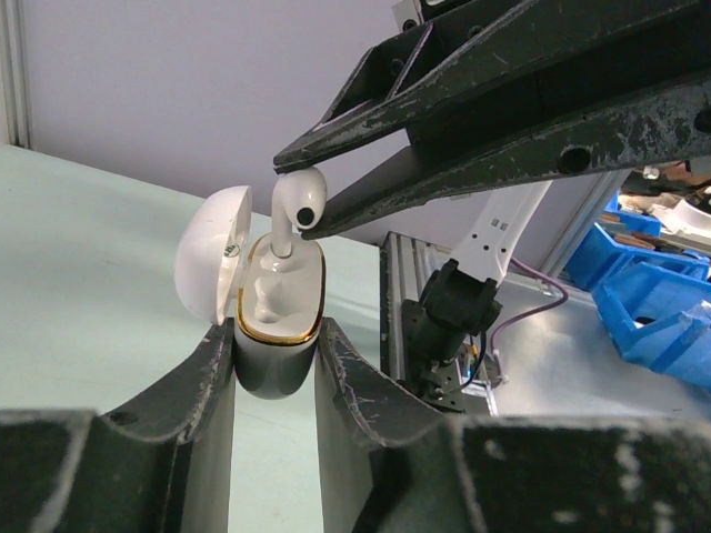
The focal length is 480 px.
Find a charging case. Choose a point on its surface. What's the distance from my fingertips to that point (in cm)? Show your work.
Where the fingertips would meet: pixel (280, 328), depth ≈ 14.9 cm
Charging case: pixel (253, 288), depth ≈ 12.7 cm
Forward = object depth − fingertip depth = 12.7 − 14.9 = -2.2 cm
Right of the fingertips ≈ -0.7 cm
Down from the fingertips ≈ -1.3 cm
Straight-line distance = √(forward² + right² + down²) = √((-2.2)² + (-0.7)² + (-1.3)²) = 2.6 cm
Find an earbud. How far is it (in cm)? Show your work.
Pixel: (300, 193)
Edges: (271, 211), (321, 213)
Size in the image = √((321 − 271)² + (213 − 211)²) = 50 px
True size ≈ 1.4 cm
Distance from the camera = focal length × true size ÷ size in the image = 480 × 1.4 ÷ 50 = 13.4 cm
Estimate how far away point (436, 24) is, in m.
0.161
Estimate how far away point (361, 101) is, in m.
0.165
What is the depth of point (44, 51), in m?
0.831
